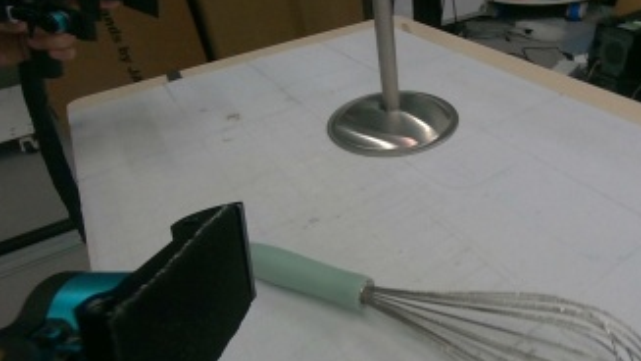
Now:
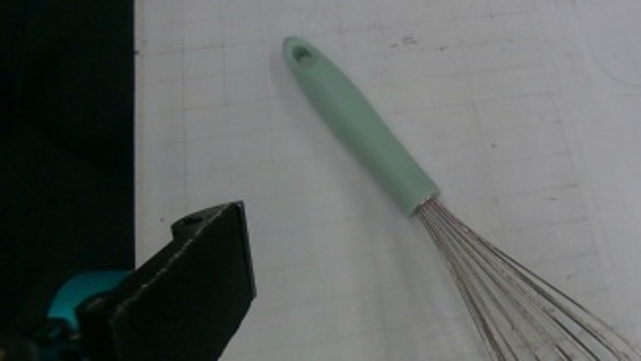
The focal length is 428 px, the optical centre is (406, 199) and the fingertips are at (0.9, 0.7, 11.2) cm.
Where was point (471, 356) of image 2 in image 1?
out of view
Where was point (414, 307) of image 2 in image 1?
out of view
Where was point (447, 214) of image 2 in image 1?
[389, 290]
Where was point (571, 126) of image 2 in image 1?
[445, 221]
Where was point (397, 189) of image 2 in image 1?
[340, 293]
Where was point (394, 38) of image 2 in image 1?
[303, 223]
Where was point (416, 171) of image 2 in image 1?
[349, 273]
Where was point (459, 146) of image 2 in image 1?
[376, 261]
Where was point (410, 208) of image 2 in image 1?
[356, 300]
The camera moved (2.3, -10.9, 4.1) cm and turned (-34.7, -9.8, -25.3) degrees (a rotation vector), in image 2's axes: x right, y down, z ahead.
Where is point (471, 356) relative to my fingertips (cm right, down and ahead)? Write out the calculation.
Same point in image 1: out of view, so can't triangulate
Estimated depth ≈ 21.2 cm
Right of the camera = (x − centre x) × depth ÷ focal length = (471 − 406) × 21.2 ÷ 428 = 3.2 cm
Down from the camera = (y − centre y) × depth ÷ focal length = (356 − 199) × 21.2 ÷ 428 = 7.8 cm
Offset = (right, down, depth) − fingertips = (3.2, 7.8, 21.2) − (0.9, 0.7, 11.2) = (2.3, 7.1, 10.0) cm
Between the fingers? no
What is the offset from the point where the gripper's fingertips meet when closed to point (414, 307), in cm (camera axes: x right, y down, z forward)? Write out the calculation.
Same point in image 1: out of view, so can't triangulate
Estimated depth ≈ 21.8 cm
Right of the camera = (x − centre x) × depth ÷ focal length = (414 − 406) × 21.8 ÷ 428 = 0.4 cm
Down from the camera = (y − centre y) × depth ÷ focal length = (307 − 199) × 21.8 ÷ 428 = 5.5 cm
Offset = (right, down, depth) − fingertips = (0.4, 5.5, 21.8) − (0.9, 0.7, 11.2) = (-0.5, 4.8, 10.6) cm
Between the fingers? no
